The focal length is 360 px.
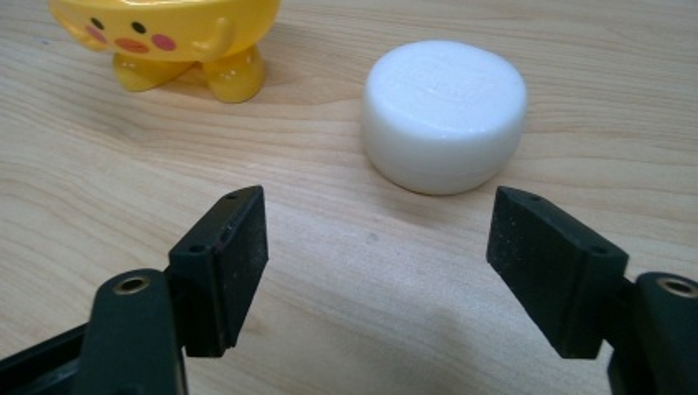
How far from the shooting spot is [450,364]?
11.6 centimetres

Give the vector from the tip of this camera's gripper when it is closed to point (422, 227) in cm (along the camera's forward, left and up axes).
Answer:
(3.3, -2.1, -0.6)

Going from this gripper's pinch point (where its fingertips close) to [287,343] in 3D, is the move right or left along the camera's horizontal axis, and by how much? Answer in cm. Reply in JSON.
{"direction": "left", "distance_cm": 3.0}

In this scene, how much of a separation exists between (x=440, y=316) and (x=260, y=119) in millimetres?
129

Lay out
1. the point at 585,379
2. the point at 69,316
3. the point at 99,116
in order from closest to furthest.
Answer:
the point at 585,379 < the point at 69,316 < the point at 99,116

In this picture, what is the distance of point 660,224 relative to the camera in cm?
14.0

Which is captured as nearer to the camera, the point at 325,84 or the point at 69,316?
the point at 69,316

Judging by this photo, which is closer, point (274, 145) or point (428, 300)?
point (428, 300)

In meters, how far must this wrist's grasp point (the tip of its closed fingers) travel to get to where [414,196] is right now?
0.05

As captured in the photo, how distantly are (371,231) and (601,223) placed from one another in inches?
3.63

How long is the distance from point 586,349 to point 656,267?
92 millimetres

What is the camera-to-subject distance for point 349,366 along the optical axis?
11.7cm

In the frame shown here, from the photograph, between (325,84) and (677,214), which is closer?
(677,214)

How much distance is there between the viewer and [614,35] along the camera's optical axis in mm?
212

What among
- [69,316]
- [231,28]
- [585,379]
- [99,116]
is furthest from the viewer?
[99,116]

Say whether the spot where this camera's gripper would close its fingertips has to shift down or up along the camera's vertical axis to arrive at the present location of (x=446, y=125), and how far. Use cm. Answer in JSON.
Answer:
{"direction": "up", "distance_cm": 3.2}

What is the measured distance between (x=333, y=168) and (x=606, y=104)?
0.466 ft

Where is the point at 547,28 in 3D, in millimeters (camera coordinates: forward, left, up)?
(219, -123, 104)

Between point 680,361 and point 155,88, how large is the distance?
23.8 centimetres

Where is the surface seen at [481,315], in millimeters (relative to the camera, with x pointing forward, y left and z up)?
(124, -46, -41)

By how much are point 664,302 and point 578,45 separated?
20.3 centimetres

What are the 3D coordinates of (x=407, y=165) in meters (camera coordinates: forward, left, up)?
(0.139, -0.023, 0.012)

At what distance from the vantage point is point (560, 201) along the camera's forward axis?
0.487 feet

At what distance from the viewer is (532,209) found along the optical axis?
7.9 centimetres

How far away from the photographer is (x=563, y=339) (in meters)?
0.07

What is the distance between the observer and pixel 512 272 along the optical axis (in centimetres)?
8.6

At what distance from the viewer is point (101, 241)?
0.15m
